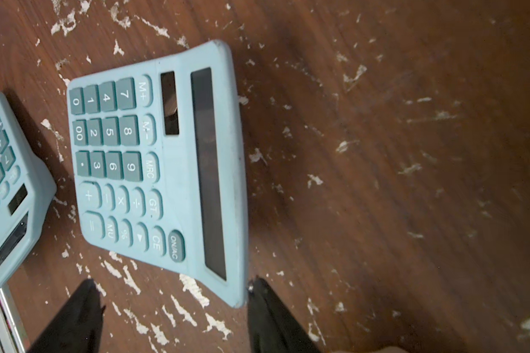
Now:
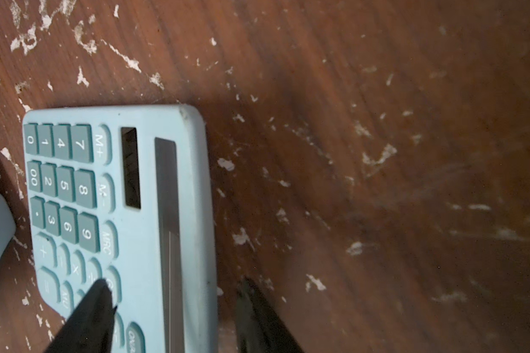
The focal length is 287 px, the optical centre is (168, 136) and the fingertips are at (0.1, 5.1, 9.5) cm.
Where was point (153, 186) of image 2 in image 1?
[190, 113]
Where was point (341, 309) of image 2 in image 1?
[335, 196]
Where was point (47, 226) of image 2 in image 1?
[92, 173]
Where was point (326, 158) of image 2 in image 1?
[318, 82]
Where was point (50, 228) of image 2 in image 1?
[95, 174]
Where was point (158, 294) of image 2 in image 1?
[195, 197]
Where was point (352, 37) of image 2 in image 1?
out of view
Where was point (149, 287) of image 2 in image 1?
[188, 196]
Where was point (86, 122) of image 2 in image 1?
[129, 76]
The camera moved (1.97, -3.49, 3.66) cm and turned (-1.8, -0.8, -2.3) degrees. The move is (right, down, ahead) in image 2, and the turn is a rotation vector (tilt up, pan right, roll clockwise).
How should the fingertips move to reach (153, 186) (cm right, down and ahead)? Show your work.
Same point in image 1: (190, 113)
Lens distortion: small
Without the rotation = (190, 113) rotated by (1.8, 0.8, 2.3) degrees = (195, 105)
Disparity in y = 105 - 186 = -81 px
Pixels from centre = 105 - 136 = -31 px
Depth = (focal length * move down - pixels from centre * move ahead) / disparity = (287 * (-3.49) - (-31) * 3.66) / (-81) = (-1001.63 - (-113.46)) / (-81) = -888.17 / (-81) = 11.0 cm
Right of the camera = (x - centre x) * depth / focal length = (153 - 168) * 11.0 / 287 = -0.6 cm
Down from the camera = (y - centre y) * depth / focal length = (186 - 136) * 11.0 / 287 = 1.9 cm
From the fingertips = (right, down, depth) - fingertips = (-0.6, 1.9, 11.0) - (0.1, 5.1, 9.5) = (-0.7, -3.2, 1.5) cm
Would closing now pinch that exact spot? no
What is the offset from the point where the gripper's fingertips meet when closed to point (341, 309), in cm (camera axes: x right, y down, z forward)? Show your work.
Same point in image 1: (335, 196)
Lens distortion: small
Without the rotation = (335, 196) rotated by (1.8, 0.8, 2.3) degrees = (337, 194)
Disparity in y = 194 - 309 = -115 px
Pixels from centre = 194 - 136 = 58 px
Depth = (focal length * move down - pixels from centre * move ahead) / disparity = (287 * (-3.49) - 58 * 3.66) / (-115) = (-1001.63 - 212.28) / (-115) = -1213.91 / (-115) = 10.6 cm
Right of the camera ~ 6.4 cm
Down from the camera ~ 6.0 cm
From the fingertips = (right, down, depth) - fingertips = (6.4, 6.0, 10.6) - (0.1, 5.1, 9.5) = (6.3, 0.9, 1.1) cm
Would closing now pinch that exact spot? no
